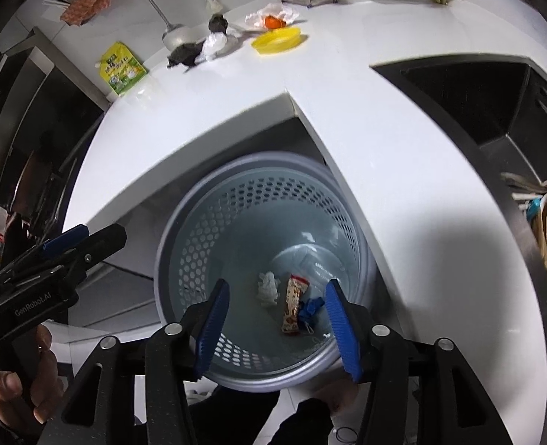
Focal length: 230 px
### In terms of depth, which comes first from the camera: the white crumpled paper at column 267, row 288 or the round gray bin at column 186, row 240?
the round gray bin

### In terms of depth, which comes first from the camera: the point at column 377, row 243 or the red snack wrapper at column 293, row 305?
the point at column 377, row 243

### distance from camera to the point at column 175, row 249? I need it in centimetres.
29.2 cm

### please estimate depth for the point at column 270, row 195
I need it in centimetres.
32.9 cm

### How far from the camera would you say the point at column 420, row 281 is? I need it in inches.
4.1 in

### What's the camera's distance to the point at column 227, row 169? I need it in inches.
11.1 in

